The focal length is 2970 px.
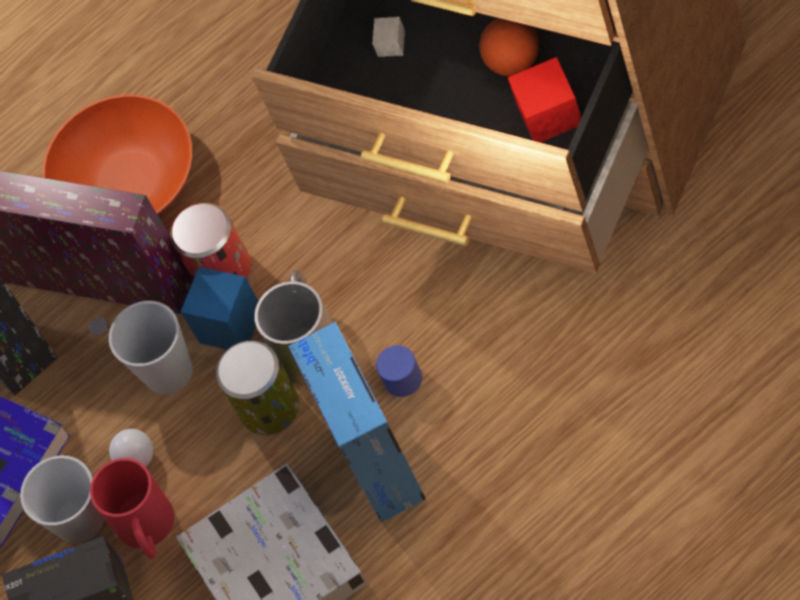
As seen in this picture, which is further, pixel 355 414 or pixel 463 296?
pixel 463 296

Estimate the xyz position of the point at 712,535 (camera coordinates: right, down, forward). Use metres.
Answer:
(0.350, 0.263, 3.326)

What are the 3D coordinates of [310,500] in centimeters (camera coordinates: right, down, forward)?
(-10.3, 23.0, 341.0)

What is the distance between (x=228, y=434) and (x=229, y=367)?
0.389 feet

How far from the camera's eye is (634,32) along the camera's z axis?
320.3cm

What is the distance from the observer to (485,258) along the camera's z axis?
355.0 centimetres

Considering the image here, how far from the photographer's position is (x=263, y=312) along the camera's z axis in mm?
3472

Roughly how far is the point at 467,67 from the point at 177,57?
0.553 m

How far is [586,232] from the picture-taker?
10.754ft

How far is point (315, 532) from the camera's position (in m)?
3.390

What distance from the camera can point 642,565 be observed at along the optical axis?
332.7cm

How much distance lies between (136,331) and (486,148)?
562 mm

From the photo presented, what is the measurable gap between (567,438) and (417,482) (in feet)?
0.603

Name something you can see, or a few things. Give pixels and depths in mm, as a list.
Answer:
- box (357,422): 3243 mm

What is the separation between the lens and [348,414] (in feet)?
10.664

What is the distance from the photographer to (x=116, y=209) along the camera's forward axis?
11.295 ft

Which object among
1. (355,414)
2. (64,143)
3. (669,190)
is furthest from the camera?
(64,143)

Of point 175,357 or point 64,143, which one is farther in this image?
point 64,143
